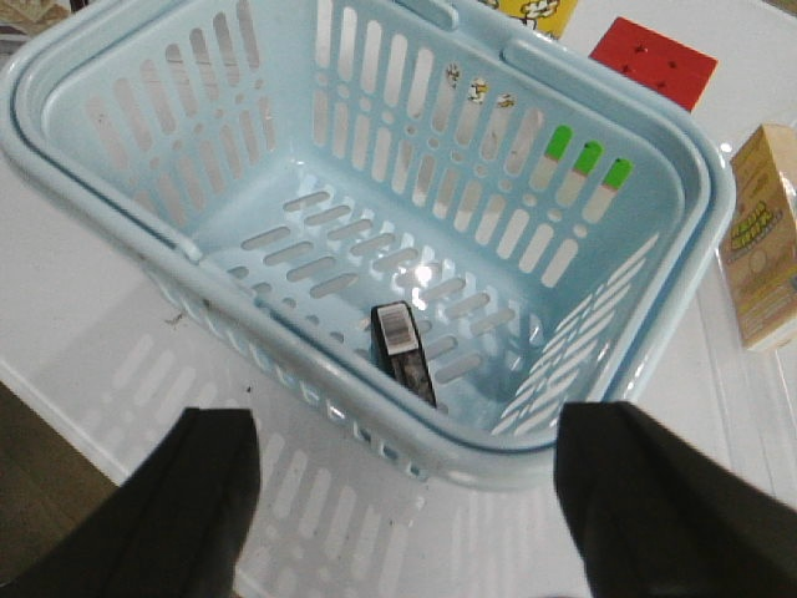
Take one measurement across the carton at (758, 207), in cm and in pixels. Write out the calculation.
Actual span ≈ 16.6 cm
Edges: (758, 128), (758, 349)
Span in pixels = 349 - 128 = 221 px
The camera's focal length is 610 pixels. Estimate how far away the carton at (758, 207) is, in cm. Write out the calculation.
Depth = focal length × actual span / span in pixels = 610 × 16.6 / 221 = 45.8 cm
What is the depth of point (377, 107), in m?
0.421
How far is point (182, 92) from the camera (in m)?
0.369
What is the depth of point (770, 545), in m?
0.069
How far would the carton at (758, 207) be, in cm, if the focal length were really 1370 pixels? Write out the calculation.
Depth = focal length × actual span / span in pixels = 1370 × 16.6 / 221 = 102.9 cm
